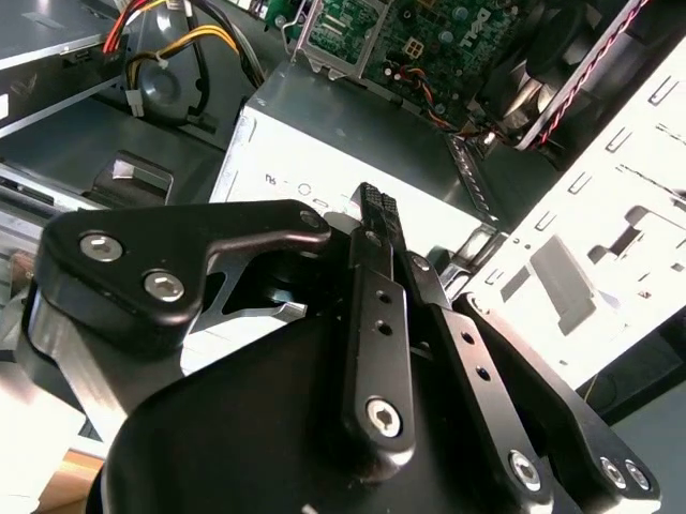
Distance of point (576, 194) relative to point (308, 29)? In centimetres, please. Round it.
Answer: approx. 20 cm
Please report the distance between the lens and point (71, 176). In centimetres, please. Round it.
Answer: approx. 26 cm
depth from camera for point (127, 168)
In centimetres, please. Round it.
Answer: approx. 21 cm
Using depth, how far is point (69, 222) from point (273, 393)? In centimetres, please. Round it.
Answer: approx. 5 cm
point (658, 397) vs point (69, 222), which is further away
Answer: point (658, 397)
